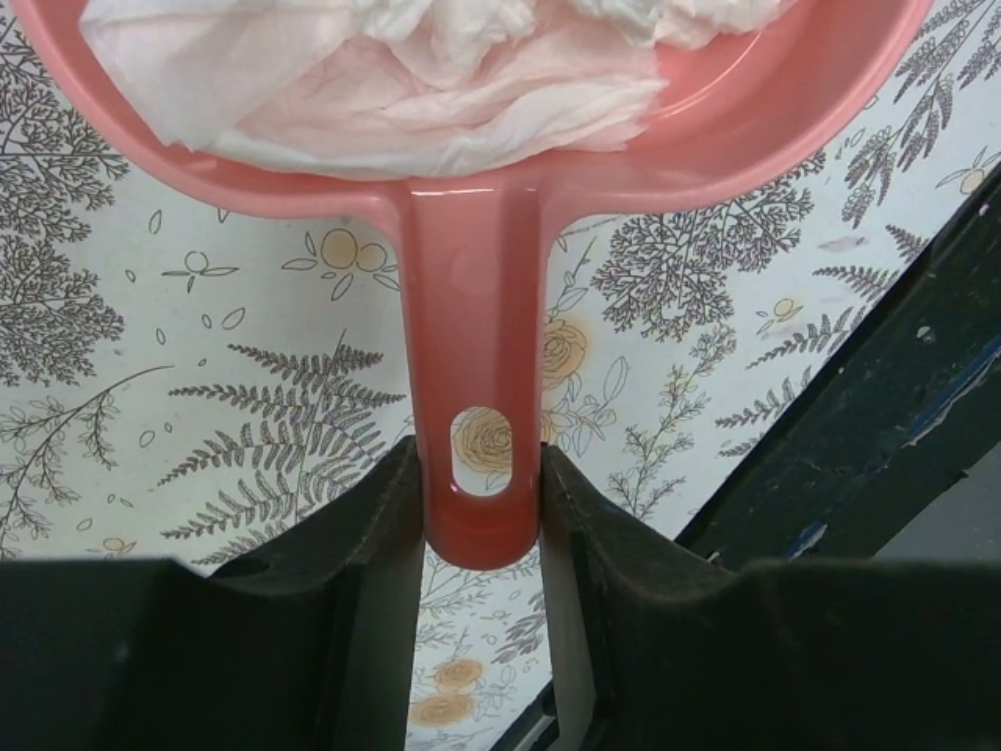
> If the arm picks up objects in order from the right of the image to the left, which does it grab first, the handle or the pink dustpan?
the pink dustpan
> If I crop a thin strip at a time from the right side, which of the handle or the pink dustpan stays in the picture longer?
the handle
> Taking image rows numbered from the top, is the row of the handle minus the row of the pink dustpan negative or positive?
positive
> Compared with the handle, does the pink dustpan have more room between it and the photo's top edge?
no
